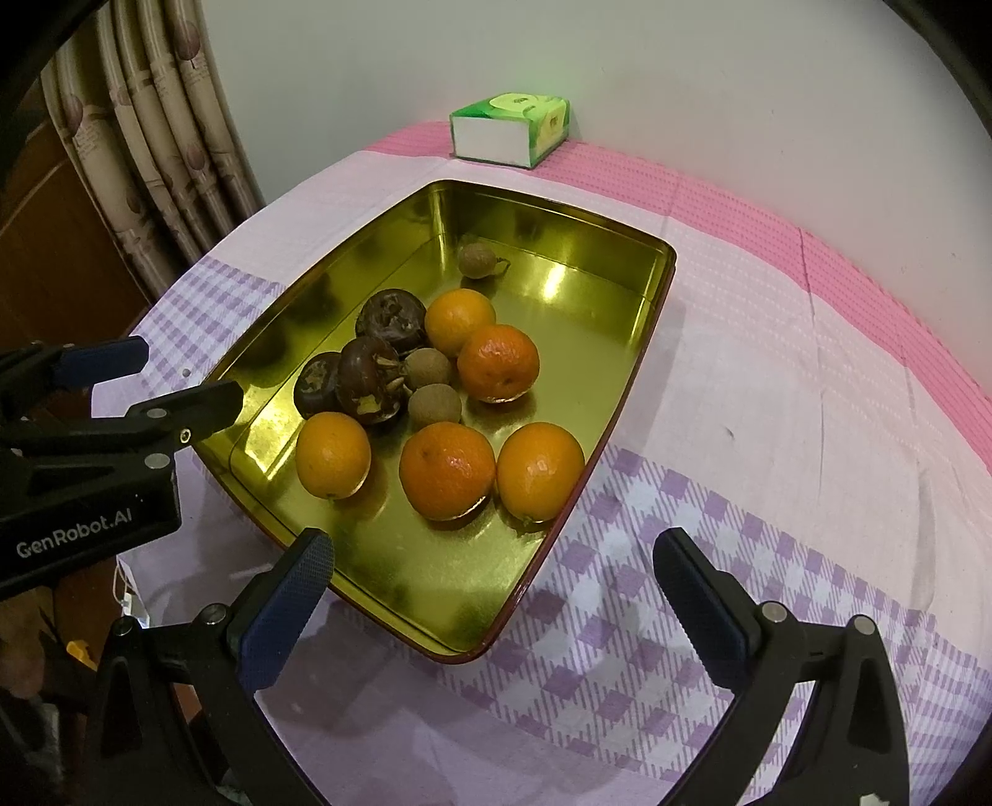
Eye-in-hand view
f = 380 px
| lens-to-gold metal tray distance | 23 cm |
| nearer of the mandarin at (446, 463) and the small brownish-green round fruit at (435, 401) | The mandarin |
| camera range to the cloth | 18 cm |
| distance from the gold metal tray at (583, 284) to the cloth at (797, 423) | 17 cm |
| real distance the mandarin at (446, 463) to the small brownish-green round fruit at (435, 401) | 4 cm |
